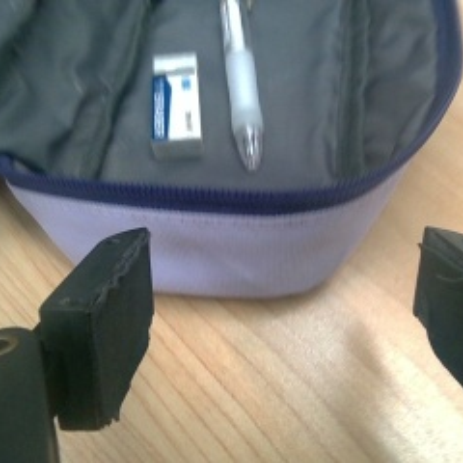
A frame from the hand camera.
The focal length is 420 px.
Prompt: Set the gripper width for the small eraser: how wide is it?
Response: 1.7 centimetres

Prompt: How long would a straight line from the small eraser at 176,91 to the white pen at 242,76 be?
[1] 2.6 centimetres
[2] 4.4 centimetres
Response: [1] 2.6 centimetres

Prompt: Depth reading at the small eraser?
[1] 10.6 centimetres
[2] 15.6 centimetres
[3] 22.9 centimetres
Response: [2] 15.6 centimetres

